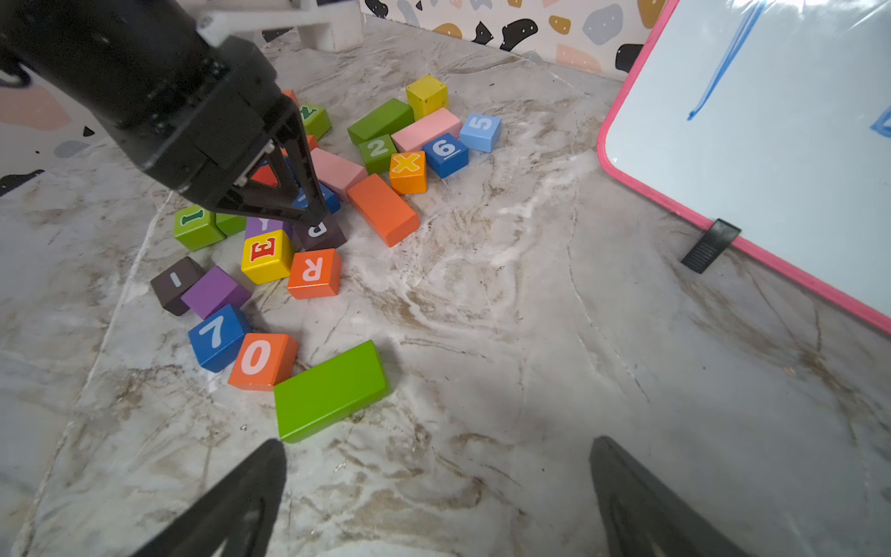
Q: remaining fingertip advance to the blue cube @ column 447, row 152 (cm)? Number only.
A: 21.8
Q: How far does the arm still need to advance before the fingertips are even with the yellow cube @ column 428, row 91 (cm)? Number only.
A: 26.8
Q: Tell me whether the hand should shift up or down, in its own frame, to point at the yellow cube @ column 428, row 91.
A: up
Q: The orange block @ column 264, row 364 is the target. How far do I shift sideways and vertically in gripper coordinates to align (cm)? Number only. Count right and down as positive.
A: -10.4, 3.8
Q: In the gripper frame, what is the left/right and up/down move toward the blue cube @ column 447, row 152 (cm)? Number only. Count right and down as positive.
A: 0.4, -5.8
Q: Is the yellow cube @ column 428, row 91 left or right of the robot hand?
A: left
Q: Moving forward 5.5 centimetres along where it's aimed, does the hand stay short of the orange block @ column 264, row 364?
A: yes
